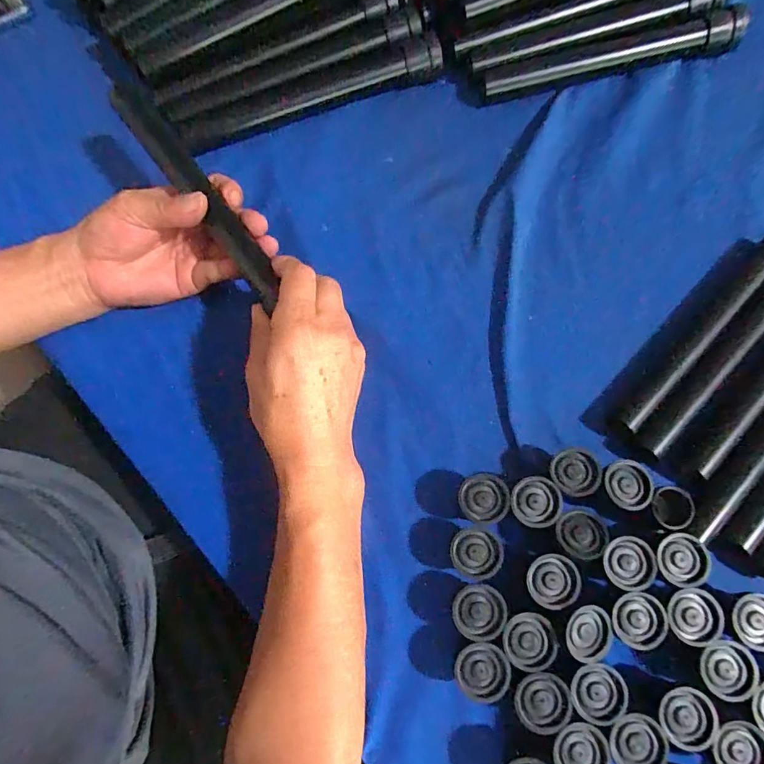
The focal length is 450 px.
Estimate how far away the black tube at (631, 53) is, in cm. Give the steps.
Opposite edges: (484, 93), (748, 23)
Actual size ≈ 25.7 cm
Size in pixels = √((748 - 484)² + (93 - 23)²) = 273 px
Depth = focal length · actual size / size in pixels = 450 · 25.7 / 273 = 42.4 cm
